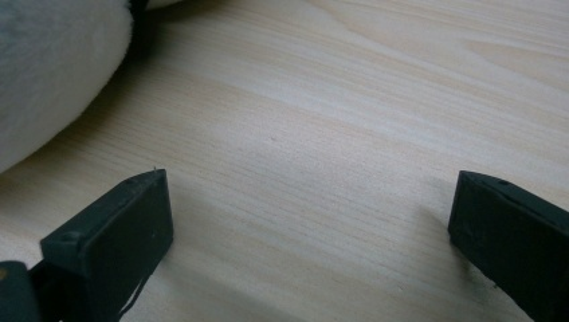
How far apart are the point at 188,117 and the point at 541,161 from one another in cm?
13.8

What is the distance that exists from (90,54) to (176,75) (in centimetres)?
3.4

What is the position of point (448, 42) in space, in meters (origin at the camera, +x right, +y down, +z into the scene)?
(0.079, -0.057, 0.139)

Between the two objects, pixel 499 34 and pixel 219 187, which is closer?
pixel 219 187

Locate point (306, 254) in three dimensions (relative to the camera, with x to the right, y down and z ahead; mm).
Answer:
(7, 30, 94)

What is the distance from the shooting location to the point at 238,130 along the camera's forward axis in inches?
4.55

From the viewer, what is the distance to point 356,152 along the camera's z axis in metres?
0.111

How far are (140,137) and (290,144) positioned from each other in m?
0.059

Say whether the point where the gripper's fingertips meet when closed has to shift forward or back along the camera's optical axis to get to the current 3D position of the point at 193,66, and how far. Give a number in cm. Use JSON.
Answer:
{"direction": "forward", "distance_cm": 1.9}

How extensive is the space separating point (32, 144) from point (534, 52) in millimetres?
209

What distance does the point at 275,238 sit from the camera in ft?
0.317

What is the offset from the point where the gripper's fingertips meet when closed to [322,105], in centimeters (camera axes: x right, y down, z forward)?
(0.7, -3.0, 0.9)

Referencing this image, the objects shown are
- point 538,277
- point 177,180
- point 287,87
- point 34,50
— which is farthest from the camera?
point 287,87

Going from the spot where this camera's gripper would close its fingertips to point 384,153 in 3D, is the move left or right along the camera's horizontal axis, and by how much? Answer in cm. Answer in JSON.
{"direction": "right", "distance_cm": 2.9}

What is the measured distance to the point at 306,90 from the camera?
4.92 inches

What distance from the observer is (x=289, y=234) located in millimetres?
97

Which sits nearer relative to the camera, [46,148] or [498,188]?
[498,188]

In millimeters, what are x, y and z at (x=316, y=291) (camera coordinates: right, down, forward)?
(10, 40, 89)

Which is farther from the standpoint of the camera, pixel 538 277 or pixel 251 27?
pixel 251 27

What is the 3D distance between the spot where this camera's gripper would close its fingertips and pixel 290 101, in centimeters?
3.4

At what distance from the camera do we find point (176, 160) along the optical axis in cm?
10.9

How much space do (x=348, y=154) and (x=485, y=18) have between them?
111 mm

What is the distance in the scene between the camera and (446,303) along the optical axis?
8.8cm

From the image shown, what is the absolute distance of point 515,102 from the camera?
12.2 cm

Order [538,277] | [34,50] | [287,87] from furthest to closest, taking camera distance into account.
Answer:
[287,87], [34,50], [538,277]

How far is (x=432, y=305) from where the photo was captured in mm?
87

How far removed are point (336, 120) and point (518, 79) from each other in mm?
86
